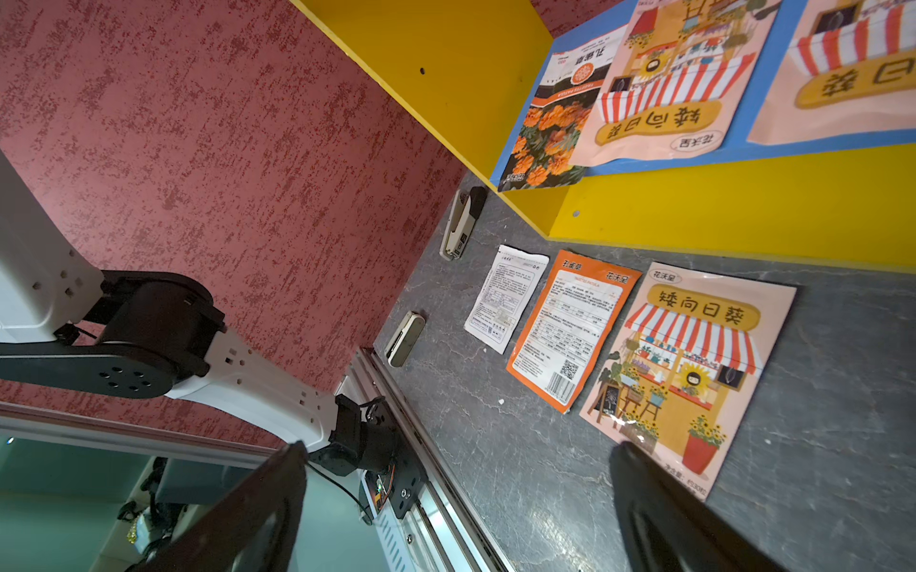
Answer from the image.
* **lateral correction for the orange-backed bag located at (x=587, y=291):** Right
* **the orange-backed bag approach depth from the fingertips:** 28.5 cm
